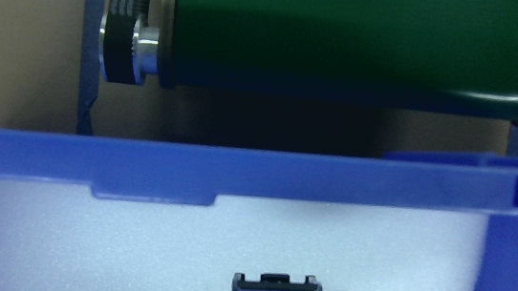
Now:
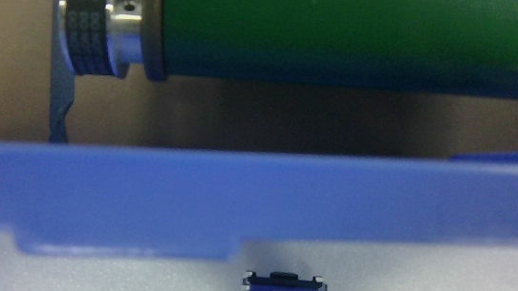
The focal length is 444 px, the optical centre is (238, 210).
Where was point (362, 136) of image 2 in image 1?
[329, 134]
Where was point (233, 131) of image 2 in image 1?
[225, 125]
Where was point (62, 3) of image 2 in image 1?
[102, 30]
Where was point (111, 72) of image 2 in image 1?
[134, 81]
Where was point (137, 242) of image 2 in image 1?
[159, 194]
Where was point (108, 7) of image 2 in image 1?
[135, 34]
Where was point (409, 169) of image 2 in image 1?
[311, 159]
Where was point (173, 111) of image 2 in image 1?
[177, 107]
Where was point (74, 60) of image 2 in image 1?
[107, 71]
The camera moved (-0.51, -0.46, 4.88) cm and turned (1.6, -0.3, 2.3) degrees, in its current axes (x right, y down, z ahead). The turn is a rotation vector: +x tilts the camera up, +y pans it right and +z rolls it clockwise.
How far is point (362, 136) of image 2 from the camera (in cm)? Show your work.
Same point in image 1: (329, 134)
Lens distortion: small
With the camera's turn undone = (329, 134) rotated by (-1.6, 0.3, -2.3) degrees = (328, 143)
Disparity in x = 328 - 362 = -34 px
Pixels from centre = 328 - 238 = 90 px
Depth = (focal length * move right - pixels from centre * move ahead) / disparity = (444 * (-0.51) - 90 * 4.88) / (-34) = (-226.44 - 439.2) / (-34) = -665.64 / (-34) = 19.6 cm
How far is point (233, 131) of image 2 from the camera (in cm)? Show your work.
Same point in image 1: (225, 125)
Lens distortion: small
With the camera's turn undone = (225, 125) rotated by (-1.6, 0.3, -2.3) degrees = (224, 138)
Disparity in x = 224 - 233 = -9 px, too small to triangulate
Depth by eye ~ 19.5 cm
